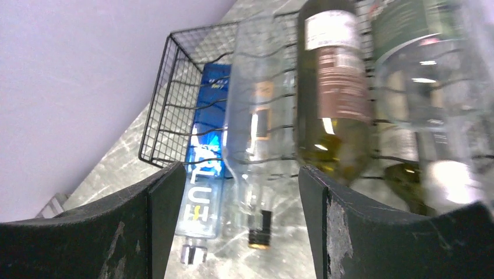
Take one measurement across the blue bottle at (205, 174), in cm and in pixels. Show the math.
True size ≈ 30.5 cm
Edges: (193, 263), (221, 64)
Size in pixels = √((221 − 193)² + (263 − 64)²) = 201 px
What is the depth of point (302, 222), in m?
0.366
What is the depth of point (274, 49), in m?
0.319
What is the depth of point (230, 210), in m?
0.406
